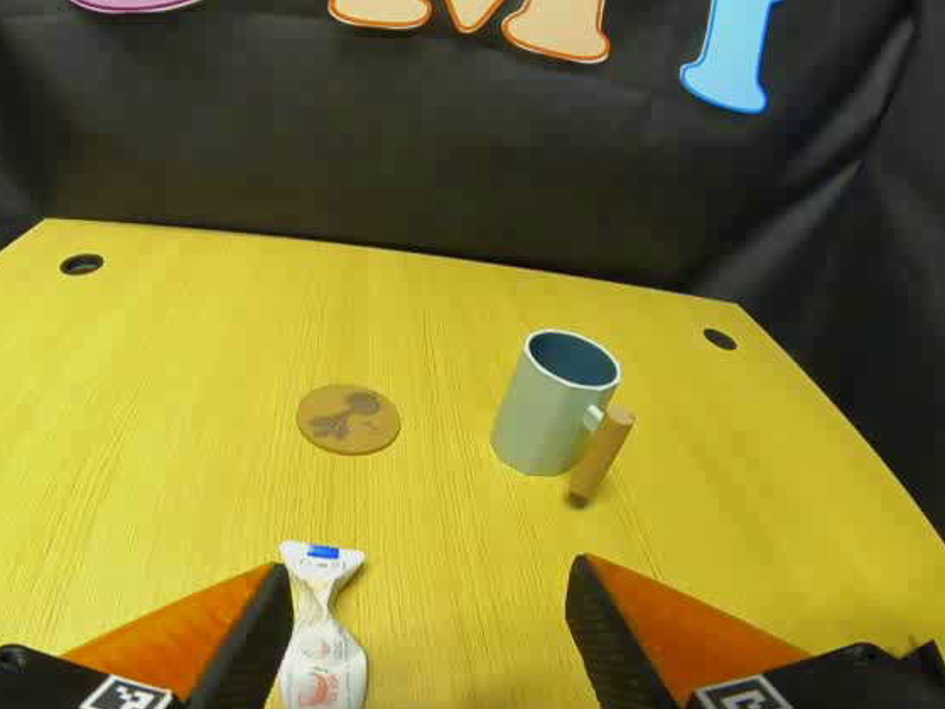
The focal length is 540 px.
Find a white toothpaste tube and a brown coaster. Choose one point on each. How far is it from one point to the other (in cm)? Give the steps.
White toothpaste tube: pixel (326, 662), depth: about 22.5 cm
Brown coaster: pixel (341, 417), depth: about 40.4 cm
Difference in the image plane: about 12.0 cm
Depth difference = 40.4 - 22.5 = 17.9 cm
Distance = sqrt(difference in the image plane^2 + depth difference^2) = sqrt(12.0^2 + 17.9^2) = 21.6 cm
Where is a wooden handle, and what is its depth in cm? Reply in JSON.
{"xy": [611, 434], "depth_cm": 32.4}
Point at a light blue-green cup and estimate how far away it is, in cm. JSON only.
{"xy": [529, 434], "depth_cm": 37.7}
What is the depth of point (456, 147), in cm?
63.1
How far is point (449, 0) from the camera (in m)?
0.501
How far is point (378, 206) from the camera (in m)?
0.668
